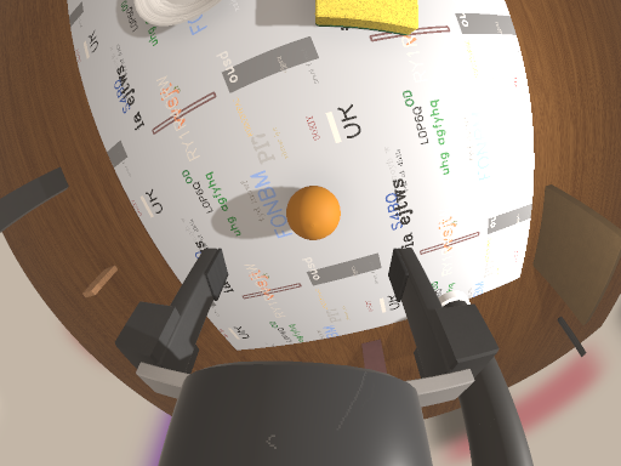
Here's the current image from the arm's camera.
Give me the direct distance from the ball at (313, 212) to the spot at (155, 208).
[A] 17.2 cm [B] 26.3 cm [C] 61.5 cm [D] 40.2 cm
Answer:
[B] 26.3 cm
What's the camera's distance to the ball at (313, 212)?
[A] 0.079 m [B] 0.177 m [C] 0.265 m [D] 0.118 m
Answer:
[C] 0.265 m
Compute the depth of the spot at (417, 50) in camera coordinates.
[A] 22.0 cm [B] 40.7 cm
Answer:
[A] 22.0 cm
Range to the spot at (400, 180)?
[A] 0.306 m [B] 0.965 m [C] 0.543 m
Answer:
[A] 0.306 m
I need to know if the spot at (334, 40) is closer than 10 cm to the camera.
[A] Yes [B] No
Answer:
[B] No
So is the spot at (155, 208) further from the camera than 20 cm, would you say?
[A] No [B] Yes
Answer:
[B] Yes
